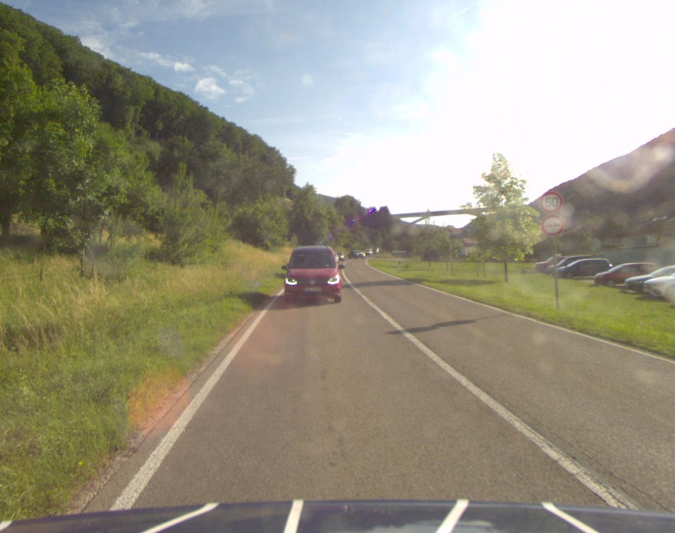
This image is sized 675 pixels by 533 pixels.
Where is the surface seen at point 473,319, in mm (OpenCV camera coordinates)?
(3153, 1252, 11968)

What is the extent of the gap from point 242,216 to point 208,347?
1837 inches

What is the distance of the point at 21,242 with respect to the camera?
20.8m

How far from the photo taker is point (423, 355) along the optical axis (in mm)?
7954

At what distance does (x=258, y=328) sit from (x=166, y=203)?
17.1 m

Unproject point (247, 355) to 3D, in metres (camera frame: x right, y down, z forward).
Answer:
(-1.54, 1.48, 7.98)

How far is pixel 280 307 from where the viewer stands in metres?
15.0

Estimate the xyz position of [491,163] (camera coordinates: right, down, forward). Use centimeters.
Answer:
(929, -635, 3077)

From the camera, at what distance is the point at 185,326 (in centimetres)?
1009

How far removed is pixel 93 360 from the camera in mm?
7370

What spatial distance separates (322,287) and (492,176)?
19.3 meters

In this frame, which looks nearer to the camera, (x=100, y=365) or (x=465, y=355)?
(x=100, y=365)

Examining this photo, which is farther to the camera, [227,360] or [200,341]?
[200,341]

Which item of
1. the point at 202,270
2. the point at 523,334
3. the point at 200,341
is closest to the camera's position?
the point at 200,341

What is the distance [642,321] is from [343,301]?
27.7ft

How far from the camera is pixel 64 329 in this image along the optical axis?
8051 mm

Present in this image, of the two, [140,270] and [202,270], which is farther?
[202,270]

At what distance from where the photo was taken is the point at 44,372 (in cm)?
625

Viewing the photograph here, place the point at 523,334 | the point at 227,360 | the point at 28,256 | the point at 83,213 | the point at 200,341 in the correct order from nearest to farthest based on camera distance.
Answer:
1. the point at 227,360
2. the point at 200,341
3. the point at 523,334
4. the point at 83,213
5. the point at 28,256

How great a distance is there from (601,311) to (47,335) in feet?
48.8

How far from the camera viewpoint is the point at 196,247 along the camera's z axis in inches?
957

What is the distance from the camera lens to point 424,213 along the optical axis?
60732 mm

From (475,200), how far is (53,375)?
28.4m
